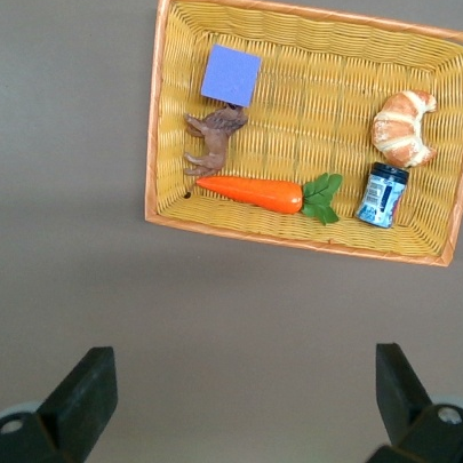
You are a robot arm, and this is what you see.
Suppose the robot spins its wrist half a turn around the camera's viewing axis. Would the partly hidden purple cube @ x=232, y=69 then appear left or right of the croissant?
Right.
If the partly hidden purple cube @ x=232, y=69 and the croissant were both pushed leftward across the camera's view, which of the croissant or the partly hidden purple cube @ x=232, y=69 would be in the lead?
The partly hidden purple cube.
